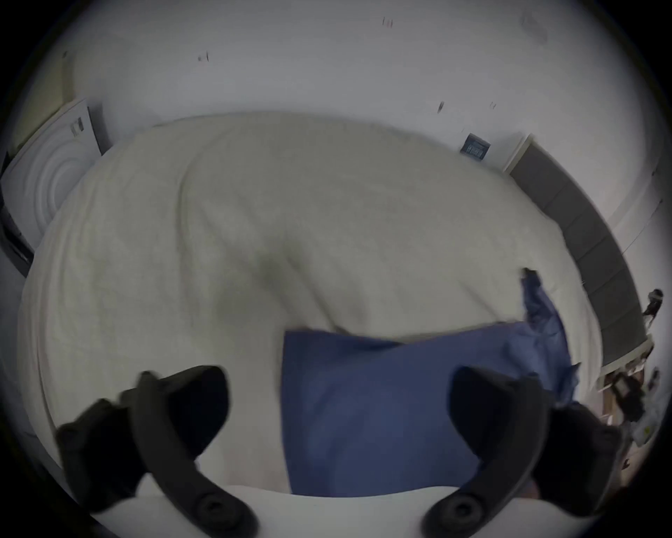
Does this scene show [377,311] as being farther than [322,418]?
Yes

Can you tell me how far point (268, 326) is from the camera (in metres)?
0.192

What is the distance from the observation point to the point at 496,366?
22.3 centimetres

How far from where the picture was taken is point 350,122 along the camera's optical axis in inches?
21.67

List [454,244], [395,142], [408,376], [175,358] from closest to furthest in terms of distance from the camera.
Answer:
[175,358] < [408,376] < [454,244] < [395,142]

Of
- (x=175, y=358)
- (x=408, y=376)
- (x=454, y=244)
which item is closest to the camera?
(x=175, y=358)

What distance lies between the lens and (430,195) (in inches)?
15.63

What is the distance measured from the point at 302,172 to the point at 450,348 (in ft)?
1.210

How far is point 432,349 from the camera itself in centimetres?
21.8

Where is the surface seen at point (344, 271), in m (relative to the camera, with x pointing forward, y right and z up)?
(0.245, 0.010, -0.002)

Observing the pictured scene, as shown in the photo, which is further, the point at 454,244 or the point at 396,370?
the point at 454,244

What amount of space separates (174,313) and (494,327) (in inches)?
18.06

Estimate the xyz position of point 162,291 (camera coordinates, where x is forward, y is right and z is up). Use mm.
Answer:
(175, -206, -26)

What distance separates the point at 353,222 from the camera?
0.290m

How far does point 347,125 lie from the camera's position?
0.525m

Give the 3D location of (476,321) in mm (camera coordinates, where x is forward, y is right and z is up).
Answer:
(258, 222, -82)

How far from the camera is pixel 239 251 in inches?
8.81

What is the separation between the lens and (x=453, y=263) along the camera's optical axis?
11.94 inches

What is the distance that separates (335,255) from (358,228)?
0.210 ft

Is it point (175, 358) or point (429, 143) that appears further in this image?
point (429, 143)

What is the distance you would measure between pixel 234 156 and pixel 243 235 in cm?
21.4

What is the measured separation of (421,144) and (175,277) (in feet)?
2.644

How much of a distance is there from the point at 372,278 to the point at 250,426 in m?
0.218
